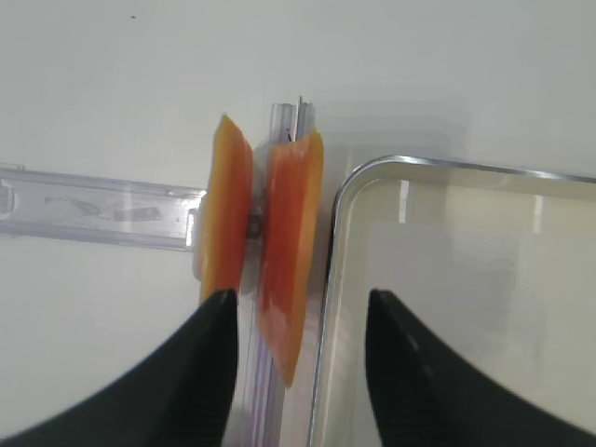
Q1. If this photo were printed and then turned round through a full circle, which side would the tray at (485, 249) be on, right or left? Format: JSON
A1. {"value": "right"}

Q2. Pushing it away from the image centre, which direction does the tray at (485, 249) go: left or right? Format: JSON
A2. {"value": "right"}

